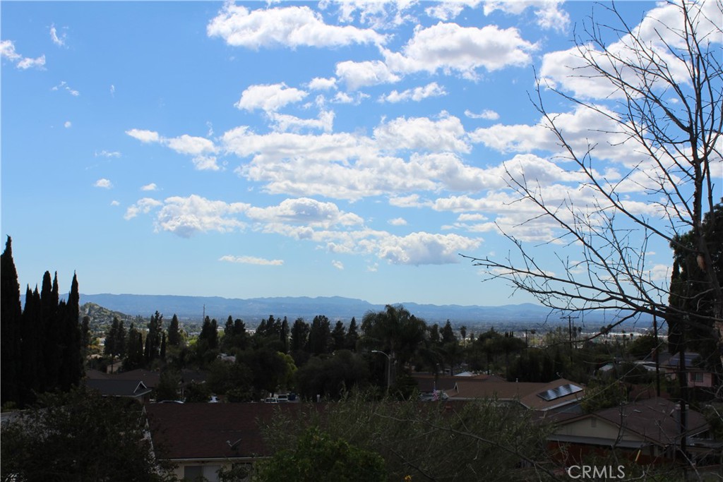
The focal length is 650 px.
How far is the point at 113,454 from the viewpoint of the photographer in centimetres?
1430

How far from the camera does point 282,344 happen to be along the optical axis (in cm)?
7806

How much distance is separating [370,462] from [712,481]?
7.04 metres

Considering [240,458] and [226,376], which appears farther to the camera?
[226,376]

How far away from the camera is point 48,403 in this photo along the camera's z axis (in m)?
14.7

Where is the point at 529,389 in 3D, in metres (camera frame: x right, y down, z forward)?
(11.72, 10.37, 45.53)

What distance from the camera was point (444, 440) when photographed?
11914 millimetres

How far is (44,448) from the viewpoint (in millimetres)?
14328

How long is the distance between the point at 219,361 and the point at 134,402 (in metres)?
35.9

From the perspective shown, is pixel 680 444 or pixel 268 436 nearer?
pixel 680 444

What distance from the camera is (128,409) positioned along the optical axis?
16.0 m

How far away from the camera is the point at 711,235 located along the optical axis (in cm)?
371

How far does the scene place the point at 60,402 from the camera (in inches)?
582

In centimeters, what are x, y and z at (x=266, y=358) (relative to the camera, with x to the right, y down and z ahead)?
(-822, 1014, 5634)

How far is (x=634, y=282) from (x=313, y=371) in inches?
1817

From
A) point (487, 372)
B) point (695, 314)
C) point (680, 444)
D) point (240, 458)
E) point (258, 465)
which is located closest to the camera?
point (695, 314)

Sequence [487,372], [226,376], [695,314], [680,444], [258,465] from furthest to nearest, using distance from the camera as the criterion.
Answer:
1. [487,372]
2. [226,376]
3. [258,465]
4. [680,444]
5. [695,314]

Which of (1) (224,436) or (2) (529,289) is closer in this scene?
(2) (529,289)

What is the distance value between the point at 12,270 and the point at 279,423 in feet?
113

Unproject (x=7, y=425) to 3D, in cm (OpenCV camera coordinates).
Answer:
(-818, 426, 1505)

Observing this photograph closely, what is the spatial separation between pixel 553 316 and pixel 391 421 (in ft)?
31.4

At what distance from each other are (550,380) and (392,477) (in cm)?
4826

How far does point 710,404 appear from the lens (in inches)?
139
